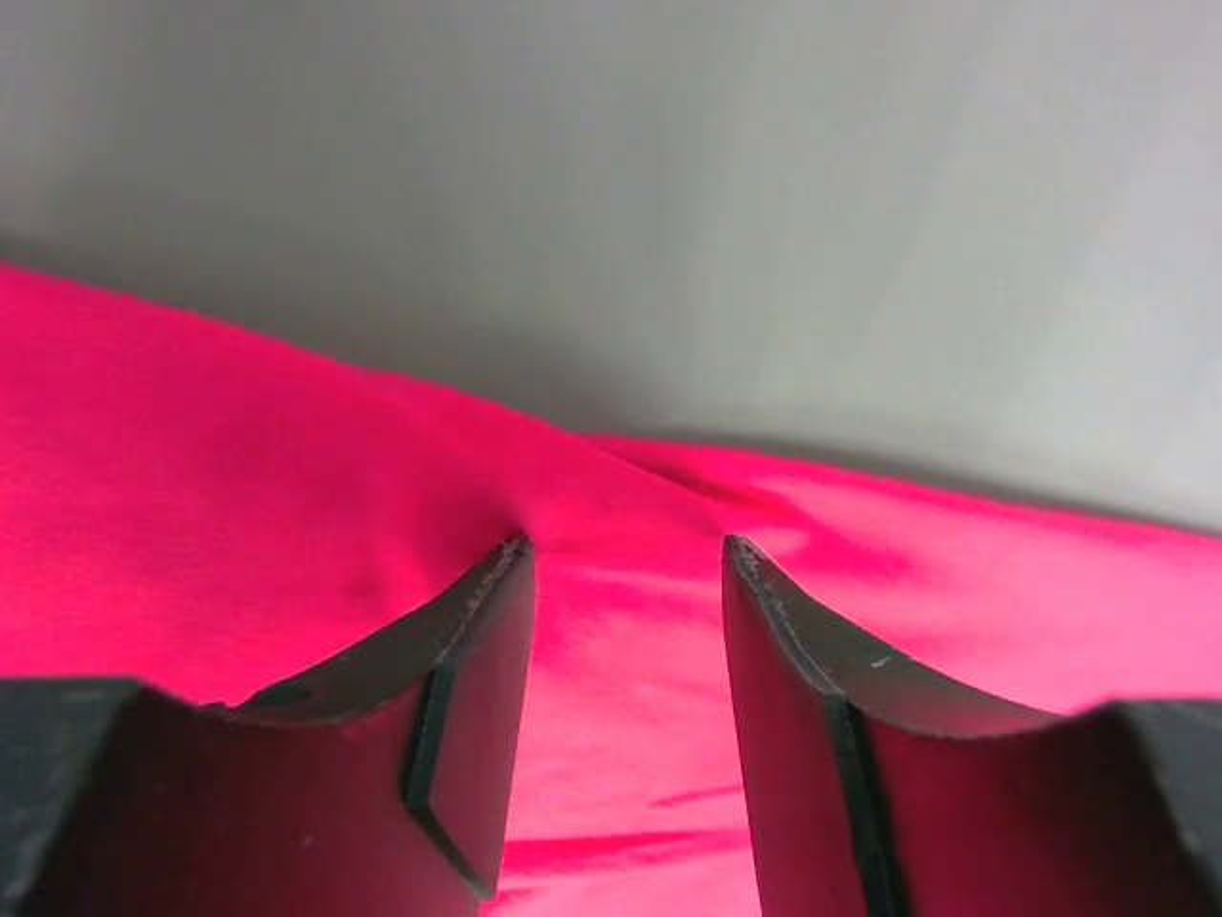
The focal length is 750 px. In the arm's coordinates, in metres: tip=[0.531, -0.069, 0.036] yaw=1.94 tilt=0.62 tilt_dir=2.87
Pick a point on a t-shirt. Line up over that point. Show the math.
T-shirt: at (230, 440)
Spot straight below the gripper: (612, 539)
Error right in the image: about -0.066 m
Error up in the image: about 0.031 m
Image right, in the arm's axes = (cos(yaw), sin(yaw)) = (cos(1.94), sin(1.94)) = (-0.361, 0.933)
Image up, in the arm's axes = (-sin(yaw), cos(yaw)) = (-0.933, -0.361)
Move = error right * image right + error up * image up = -0.066 * (-0.361, 0.933) + 0.031 * (-0.933, -0.361) = (-0.005, -0.073) m
New position = tip + move = (0.531, -0.069) + (-0.005, -0.073) = (0.526, -0.142) m
Distance to move = sqrt((-0.005)^2 + (-0.073)^2) = 0.073 m
Lined up before the move (within 0.02 m)? 0.073 >= 0.02, so no
